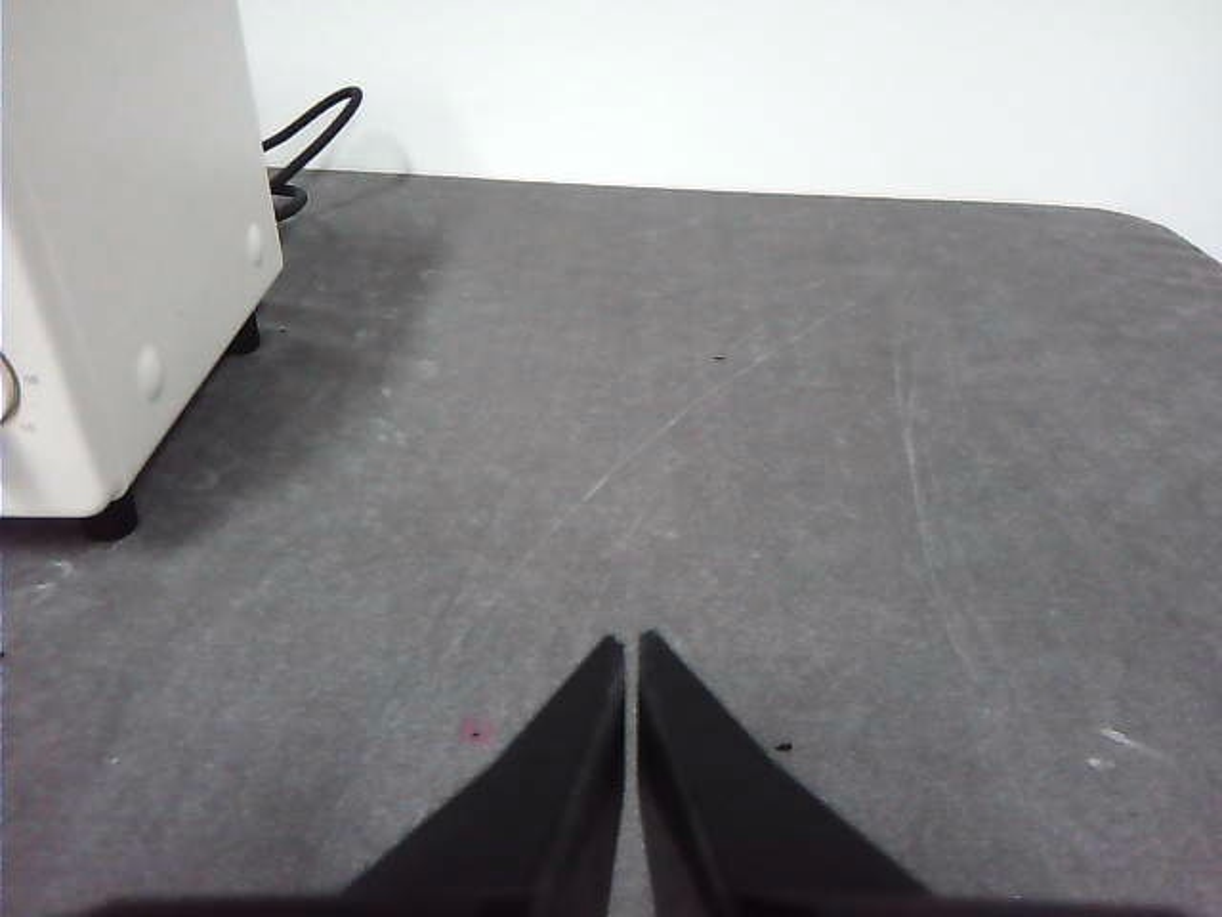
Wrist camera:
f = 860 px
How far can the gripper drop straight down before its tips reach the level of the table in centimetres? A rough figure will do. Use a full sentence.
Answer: To bring its tips level with the table, the hand must descend 12 centimetres.
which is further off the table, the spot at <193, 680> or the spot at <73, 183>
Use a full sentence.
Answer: The one that's higher is the spot at <73, 183>.
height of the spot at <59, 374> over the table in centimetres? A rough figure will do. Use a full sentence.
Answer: Relative to the table, the height of the spot at <59, 374> is 8 centimetres.
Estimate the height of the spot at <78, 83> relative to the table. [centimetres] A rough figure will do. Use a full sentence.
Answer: Measured up from the table, the spot at <78, 83> is at 15 centimetres.
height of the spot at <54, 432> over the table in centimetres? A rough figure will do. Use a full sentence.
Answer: Measured up from the table, the spot at <54, 432> is at 6 centimetres.
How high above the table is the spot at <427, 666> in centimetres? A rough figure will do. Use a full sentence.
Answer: Relative to the table, the height of the spot at <427, 666> is 0 centimetres.
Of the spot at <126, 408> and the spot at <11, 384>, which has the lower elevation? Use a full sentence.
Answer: Of the spot at <126, 408> and the spot at <11, 384>, the spot at <126, 408> is lower.
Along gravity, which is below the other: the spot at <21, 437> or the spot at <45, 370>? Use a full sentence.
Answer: Of the spot at <21, 437> and the spot at <45, 370>, the spot at <21, 437> is lower.
